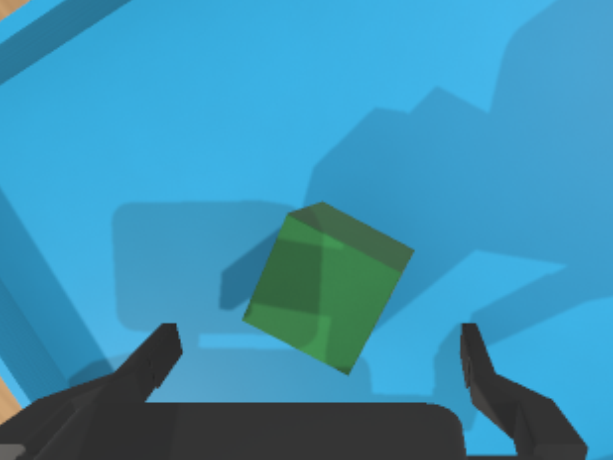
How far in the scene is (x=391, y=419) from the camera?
3.63 inches

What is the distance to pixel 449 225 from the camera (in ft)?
0.526

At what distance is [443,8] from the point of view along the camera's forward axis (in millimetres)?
153

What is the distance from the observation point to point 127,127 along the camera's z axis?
19.1 centimetres

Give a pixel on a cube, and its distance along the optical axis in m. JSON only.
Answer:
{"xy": [326, 284], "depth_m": 0.140}

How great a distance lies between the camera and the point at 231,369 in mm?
193

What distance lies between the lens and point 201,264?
19.0 centimetres

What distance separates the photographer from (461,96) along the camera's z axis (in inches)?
6.07

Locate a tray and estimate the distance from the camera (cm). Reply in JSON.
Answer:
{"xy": [443, 108], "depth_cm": 15.6}

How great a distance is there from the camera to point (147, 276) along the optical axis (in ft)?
0.649
